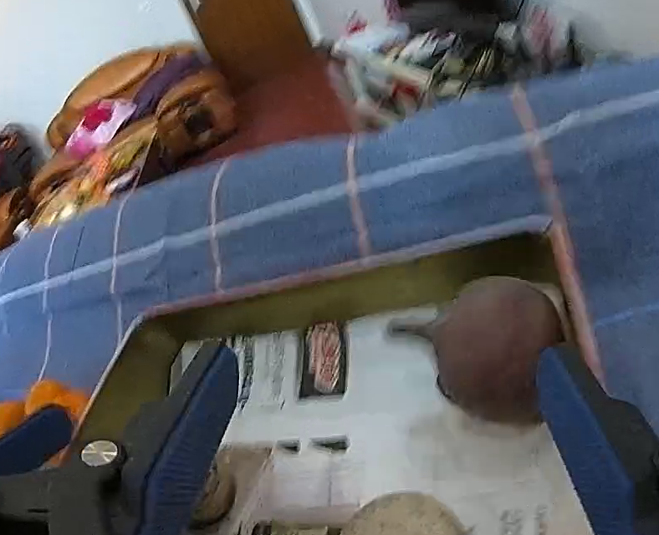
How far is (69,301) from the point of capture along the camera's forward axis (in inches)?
13.55

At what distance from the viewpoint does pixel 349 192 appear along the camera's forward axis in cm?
24.8

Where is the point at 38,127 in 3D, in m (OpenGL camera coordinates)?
(-2.507, 1.103, -3.746)

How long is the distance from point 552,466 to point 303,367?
0.12m

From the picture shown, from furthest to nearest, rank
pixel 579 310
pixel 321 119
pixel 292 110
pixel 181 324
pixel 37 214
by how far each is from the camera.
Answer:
1. pixel 292 110
2. pixel 321 119
3. pixel 37 214
4. pixel 181 324
5. pixel 579 310

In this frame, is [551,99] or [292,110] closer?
[551,99]

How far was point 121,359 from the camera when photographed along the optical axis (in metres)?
0.23

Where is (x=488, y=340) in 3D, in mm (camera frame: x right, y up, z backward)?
(49, -23, -154)

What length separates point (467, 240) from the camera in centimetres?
19.2

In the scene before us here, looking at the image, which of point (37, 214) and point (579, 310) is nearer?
point (579, 310)

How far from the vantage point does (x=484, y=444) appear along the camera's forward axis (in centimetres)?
16.8

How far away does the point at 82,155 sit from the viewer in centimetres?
311.4

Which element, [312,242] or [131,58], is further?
[131,58]

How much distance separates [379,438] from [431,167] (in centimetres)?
12.3

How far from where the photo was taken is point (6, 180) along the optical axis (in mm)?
3290

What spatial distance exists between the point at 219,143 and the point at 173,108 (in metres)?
0.39

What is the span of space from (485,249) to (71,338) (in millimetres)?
296

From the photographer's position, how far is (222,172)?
0.30m

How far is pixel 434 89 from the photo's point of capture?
1.36 m

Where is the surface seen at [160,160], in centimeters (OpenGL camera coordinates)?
(-81.4, 49.1, -233.4)

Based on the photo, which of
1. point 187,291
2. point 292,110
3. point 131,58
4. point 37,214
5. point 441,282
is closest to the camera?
point 441,282

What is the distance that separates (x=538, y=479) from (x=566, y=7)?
1403 millimetres
